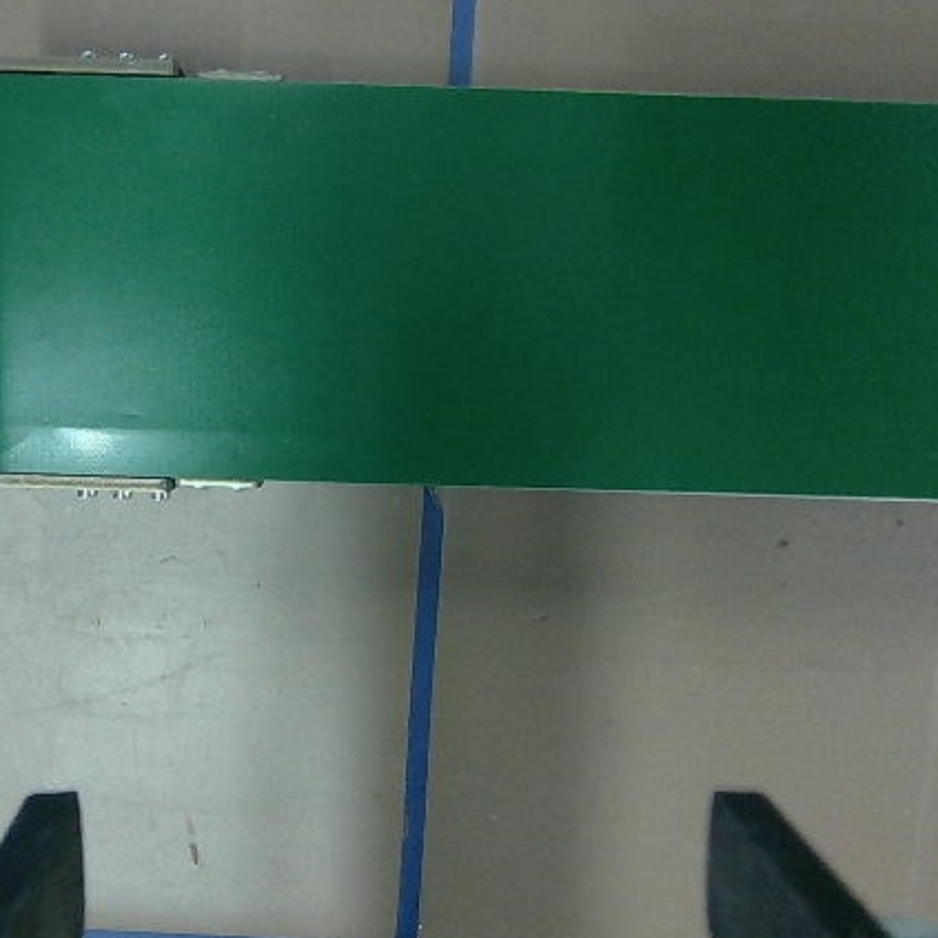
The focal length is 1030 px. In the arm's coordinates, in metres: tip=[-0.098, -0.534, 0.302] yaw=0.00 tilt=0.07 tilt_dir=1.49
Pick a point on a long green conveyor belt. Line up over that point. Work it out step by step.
Long green conveyor belt: at (242, 278)
Going straight down, the gripper lands at: (354, 540)
Offset right in the image ≈ -0.042 m
Offset up in the image ≈ 0.111 m
Image right, in the arm's axes = (cos(yaw), sin(yaw)) = (cos(0.00), sin(0.00)) = (1.000, 0.000)
Image up, in the arm's axes = (-sin(yaw), cos(yaw)) = (0.000, 1.000)
Move = offset right × image right + offset up × image up = -0.042 × (1.000, 0.000) + 0.111 × (0.000, 1.000) = (-0.042, 0.111) m
Target = tip + move = (-0.098, -0.534) + (-0.042, 0.111) = (-0.140, -0.423) m
Distance to move = √((-0.042)² + 0.111²) = 0.119 m
Already lined up (within 0.02 m)? 0.119 ≥ 0.02, so no
